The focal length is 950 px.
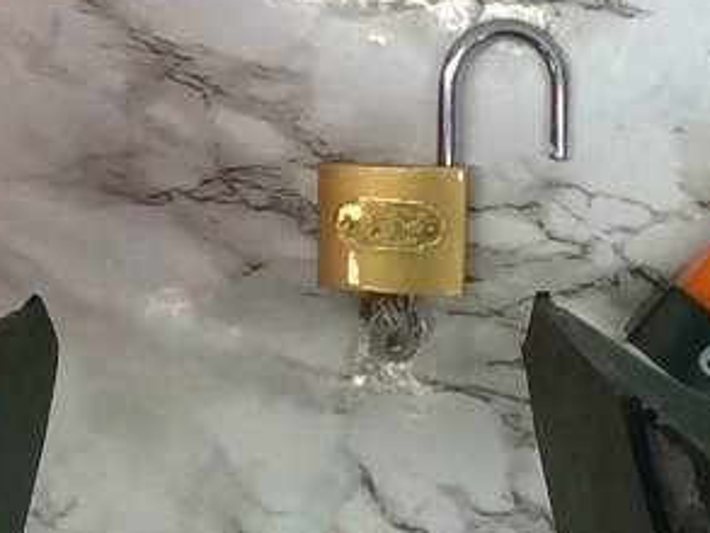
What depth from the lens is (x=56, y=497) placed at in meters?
0.281

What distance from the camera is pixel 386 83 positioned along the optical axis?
23.4cm

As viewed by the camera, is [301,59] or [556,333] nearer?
[556,333]

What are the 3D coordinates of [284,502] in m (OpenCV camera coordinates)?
(-0.019, 0.064, 0.262)

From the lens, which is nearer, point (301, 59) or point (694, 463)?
point (694, 463)

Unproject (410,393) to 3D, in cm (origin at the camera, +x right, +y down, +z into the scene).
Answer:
(1.4, 3.2, 24.7)

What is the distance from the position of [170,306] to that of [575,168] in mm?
113

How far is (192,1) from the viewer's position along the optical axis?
0.796 ft

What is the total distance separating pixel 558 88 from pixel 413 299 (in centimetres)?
6.3

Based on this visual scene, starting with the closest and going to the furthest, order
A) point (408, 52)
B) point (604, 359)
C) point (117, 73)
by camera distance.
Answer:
point (604, 359), point (408, 52), point (117, 73)

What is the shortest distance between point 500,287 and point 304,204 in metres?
0.054

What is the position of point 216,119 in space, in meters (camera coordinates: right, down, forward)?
(-0.036, -0.038, 0.247)

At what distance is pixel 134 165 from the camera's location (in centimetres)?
25.5

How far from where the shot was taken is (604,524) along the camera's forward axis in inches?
4.49

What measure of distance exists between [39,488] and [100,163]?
99 mm

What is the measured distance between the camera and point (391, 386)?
0.248 metres

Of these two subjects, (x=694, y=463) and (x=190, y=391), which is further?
(x=190, y=391)

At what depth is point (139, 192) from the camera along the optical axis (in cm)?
25.7

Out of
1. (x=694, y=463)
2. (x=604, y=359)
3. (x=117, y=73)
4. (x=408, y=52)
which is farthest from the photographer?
(x=117, y=73)

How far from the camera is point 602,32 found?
219 mm

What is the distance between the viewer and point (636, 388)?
0.357ft

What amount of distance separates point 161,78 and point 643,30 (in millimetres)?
122

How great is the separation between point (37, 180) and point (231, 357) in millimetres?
74
